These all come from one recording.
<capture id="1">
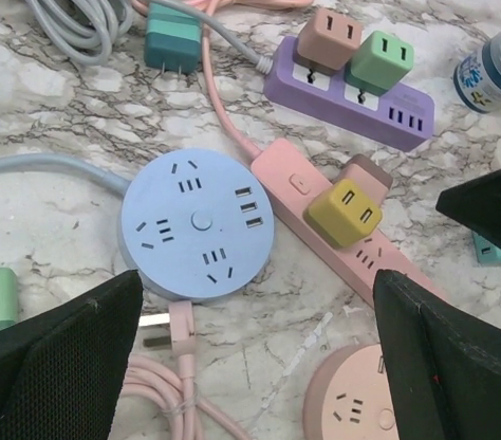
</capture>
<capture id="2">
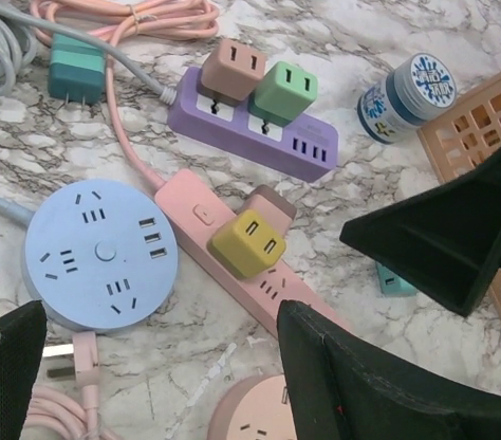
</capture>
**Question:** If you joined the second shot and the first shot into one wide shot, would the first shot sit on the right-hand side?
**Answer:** No.

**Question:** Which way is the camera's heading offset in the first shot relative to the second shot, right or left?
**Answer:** Left.

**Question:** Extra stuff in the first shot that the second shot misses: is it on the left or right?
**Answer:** Left.

